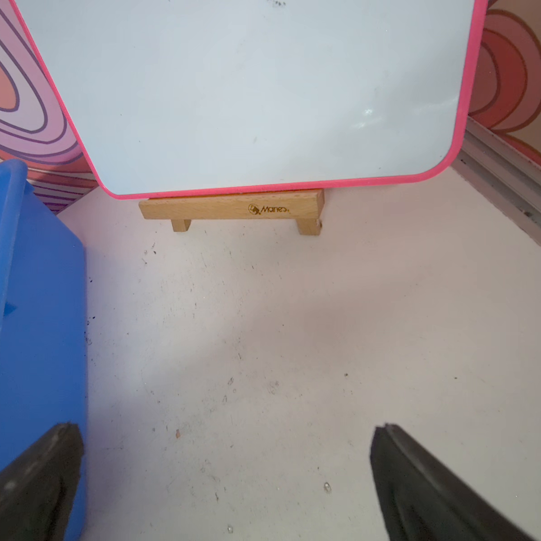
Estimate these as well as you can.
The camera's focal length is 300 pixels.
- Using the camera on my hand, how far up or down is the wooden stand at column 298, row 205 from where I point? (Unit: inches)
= 0.8 up
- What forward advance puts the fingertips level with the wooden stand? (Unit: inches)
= 7.4
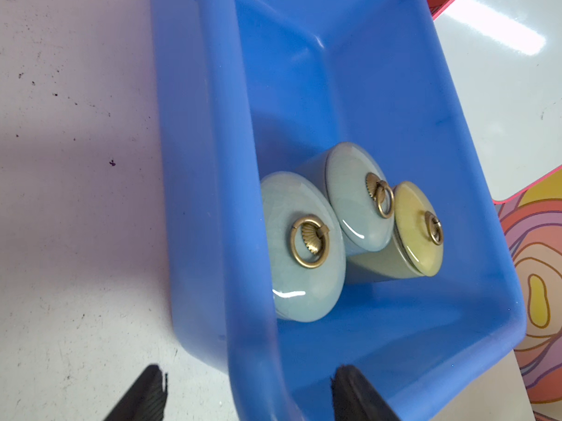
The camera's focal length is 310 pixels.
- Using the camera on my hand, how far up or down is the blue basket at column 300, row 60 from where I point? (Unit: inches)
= 2.6 up
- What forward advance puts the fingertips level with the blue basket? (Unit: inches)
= 14.3
